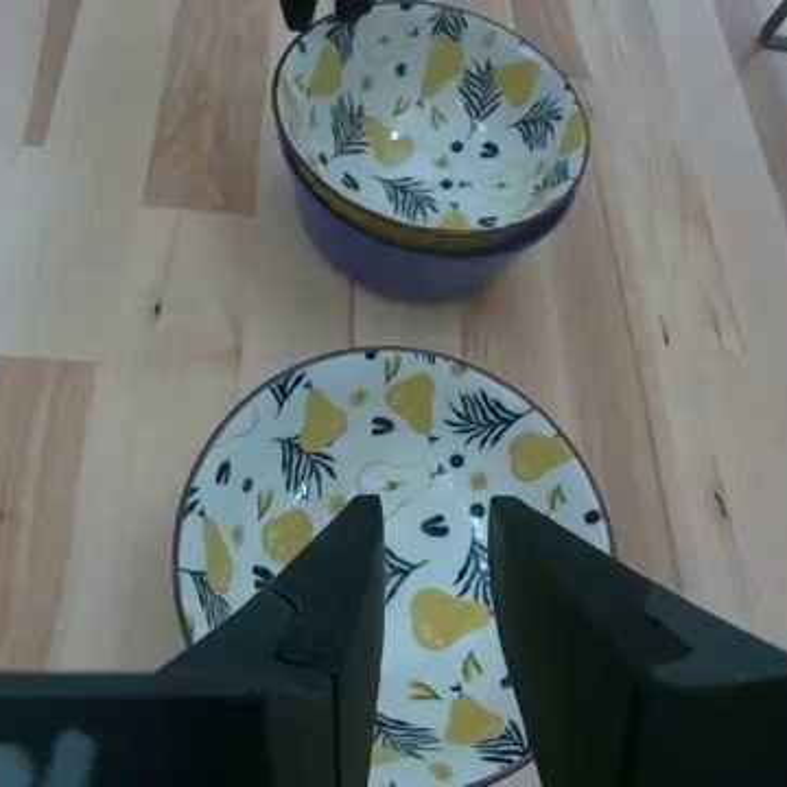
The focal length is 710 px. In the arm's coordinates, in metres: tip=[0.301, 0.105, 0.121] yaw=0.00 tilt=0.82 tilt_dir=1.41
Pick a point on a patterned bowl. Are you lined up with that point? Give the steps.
Patterned bowl: at (431, 116)
Where the gripper would land if lowered vertically: (326, 633)
Offset right in the picture ≈ 0.037 m
Offset up in the picture ≈ 0.209 m
Picture right, in the arm's axes = (cos(yaw), sin(yaw)) = (cos(0.00), sin(0.00)) = (1.000, 0.000)
Picture up, in the arm's axes = (-sin(yaw), cos(yaw)) = (0.000, 1.000)
Move = offset right × picture right + offset up × picture up = 0.037 × (1.000, 0.000) + 0.209 × (0.000, 1.000) = (0.037, 0.209) m
New position = tip + move = (0.301, 0.105) + (0.037, 0.209) = (0.338, 0.314) m
Distance to move = √(0.037² + 0.209²) = 0.212 m
Lined up (within 0.02 m)? 0.212 ≥ 0.02, so no
